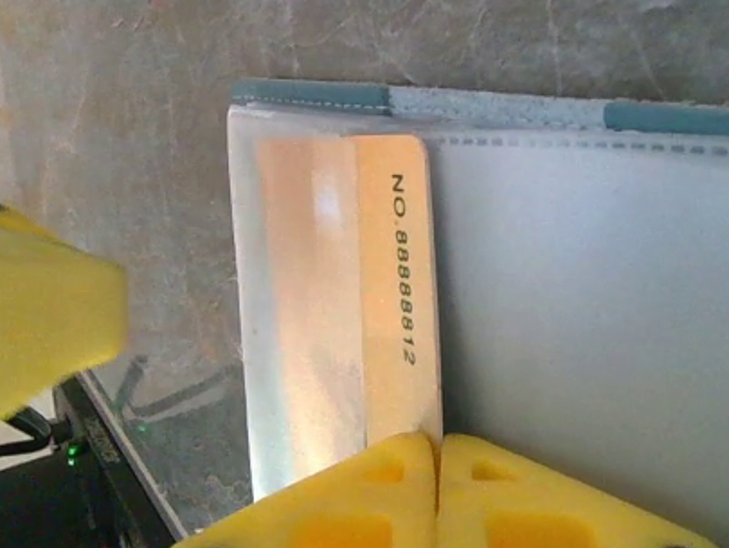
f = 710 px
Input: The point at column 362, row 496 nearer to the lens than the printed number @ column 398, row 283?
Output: Yep.
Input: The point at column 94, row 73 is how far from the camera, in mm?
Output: Approx. 267 mm.
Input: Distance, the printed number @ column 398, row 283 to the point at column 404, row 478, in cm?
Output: Approx. 2.8 cm.
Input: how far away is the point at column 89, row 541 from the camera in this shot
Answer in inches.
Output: Approx. 13.5 in.
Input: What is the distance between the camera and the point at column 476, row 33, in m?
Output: Approx. 0.091 m.
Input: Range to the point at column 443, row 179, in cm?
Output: Approx. 9.3 cm.
